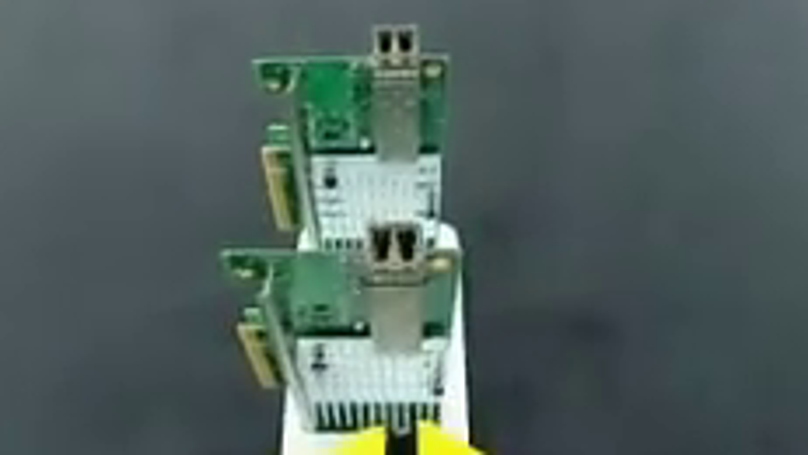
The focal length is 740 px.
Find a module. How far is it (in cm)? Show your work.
Position in the image: (355, 155)
Edges: (265, 146), (443, 133)
Span in the image = sqrt((443 - 265)^2 + (146 - 133)^2) = 178 px
Actual span ≈ 6.6 cm
Distance from the camera = focal length * actual span / span in the image = 740 * 6.6 / 178 = 27.4 cm
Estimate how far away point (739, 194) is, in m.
0.387
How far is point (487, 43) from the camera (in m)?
0.465
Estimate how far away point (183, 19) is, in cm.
48.6
